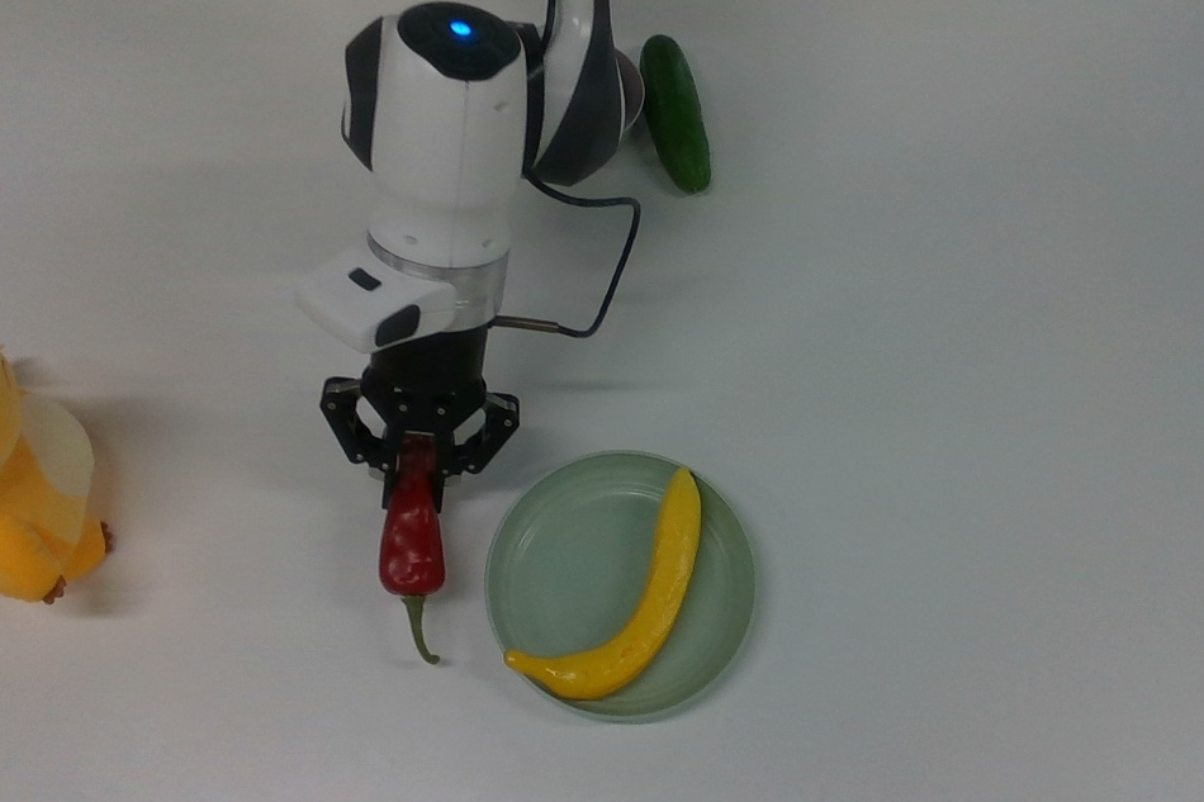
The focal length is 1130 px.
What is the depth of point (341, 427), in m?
0.77
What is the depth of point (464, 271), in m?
0.68
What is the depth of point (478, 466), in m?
0.80
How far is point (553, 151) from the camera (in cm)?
73.7
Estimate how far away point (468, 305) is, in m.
0.69
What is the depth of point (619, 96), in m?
0.74
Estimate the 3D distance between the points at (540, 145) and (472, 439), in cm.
22.0
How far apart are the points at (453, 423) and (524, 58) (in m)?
0.27
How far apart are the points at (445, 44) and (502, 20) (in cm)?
4.8
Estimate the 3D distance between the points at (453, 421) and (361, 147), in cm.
19.6
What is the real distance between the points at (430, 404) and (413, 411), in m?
0.01
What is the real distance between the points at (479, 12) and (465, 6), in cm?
0.9
